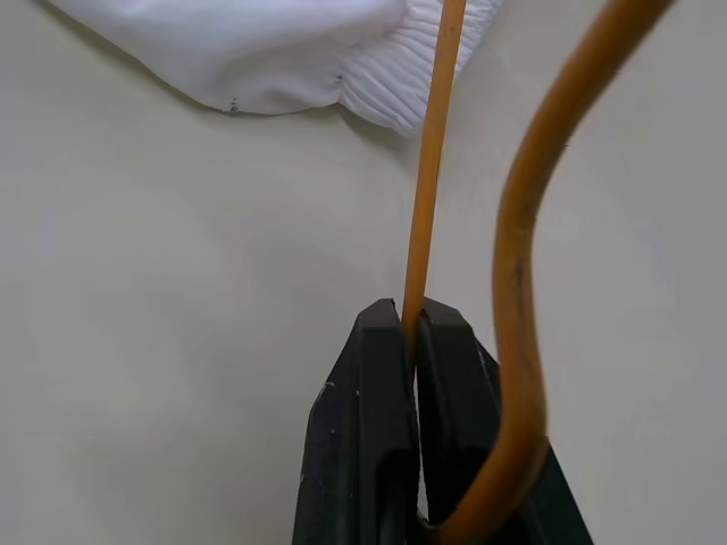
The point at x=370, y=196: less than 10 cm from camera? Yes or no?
no

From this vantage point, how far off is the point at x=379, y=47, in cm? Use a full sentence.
The image puts the point at x=379, y=47 at a depth of 12.8 cm.

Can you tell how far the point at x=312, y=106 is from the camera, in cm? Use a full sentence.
By my estimate, the point at x=312, y=106 is 13.2 cm from the camera.

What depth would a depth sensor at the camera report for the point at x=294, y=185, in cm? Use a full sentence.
The z-distance from the camera to the point at x=294, y=185 is 13.2 cm.

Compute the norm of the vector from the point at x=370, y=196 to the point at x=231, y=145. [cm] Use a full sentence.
Measured in 3D, the distance from the point at x=370, y=196 to the point at x=231, y=145 is 4.4 cm.

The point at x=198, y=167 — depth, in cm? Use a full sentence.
The estimated depth of the point at x=198, y=167 from the camera is 12.5 cm.

